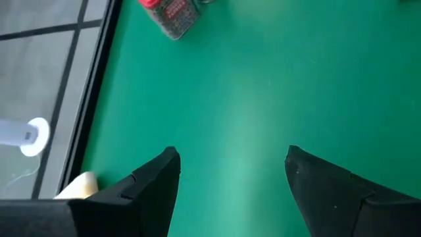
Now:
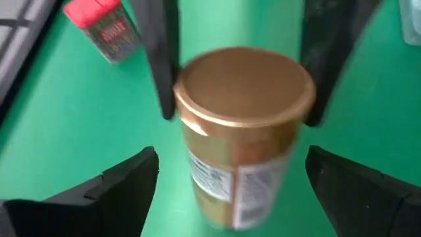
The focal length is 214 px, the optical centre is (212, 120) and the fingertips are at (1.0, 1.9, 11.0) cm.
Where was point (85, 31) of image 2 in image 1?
[152, 10]
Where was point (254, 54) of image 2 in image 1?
out of view
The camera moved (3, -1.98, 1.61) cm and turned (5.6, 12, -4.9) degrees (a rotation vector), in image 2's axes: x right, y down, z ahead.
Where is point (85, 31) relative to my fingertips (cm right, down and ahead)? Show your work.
Same point in image 1: (152, 10)
Lens distortion: small
Corrected for the turn = (152, 10) rotated by (-5.6, -12, 4.9) degrees = (114, 21)
Parallax in x = 114 - 85 = 29 px
Pixels from centre = 114 - 212 = -98 px
Depth = (focal length * move right - pixels from centre * move ahead) / parallax = (214 * 3 - (-98) * 1.61) / 29 = (642 - (-157.78)) / 29 = 799.78 / 29 = 27.6 cm
Right of the camera ≈ -16.6 cm
Down from the camera ≈ -11.7 cm
Offset = (right, down, depth) - fingertips = (-16.6, -11.7, 27.6) - (1.0, 1.9, 11.0) = (-17.6, -13.6, 16.6) cm
Would the fingertips close on that exact spot? no
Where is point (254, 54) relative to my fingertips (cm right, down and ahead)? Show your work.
Same point in image 1: out of view, so can't triangulate
Depth ≈ 10.3 cm
Right of the camera = (x - centre x) * depth / focal length = (254 - 212) * 10.3 / 214 = 2.0 cm
Down from the camera = (y - centre y) * depth / focal length = (54 - 120) * 10.3 / 214 = -3.2 cm
Offset = (right, down, depth) - fingertips = (2.0, -3.2, 10.3) - (1.0, 1.9, 11.0) = (1.0, -5.1, -0.7) cm
Would the fingertips close on that exact spot? no
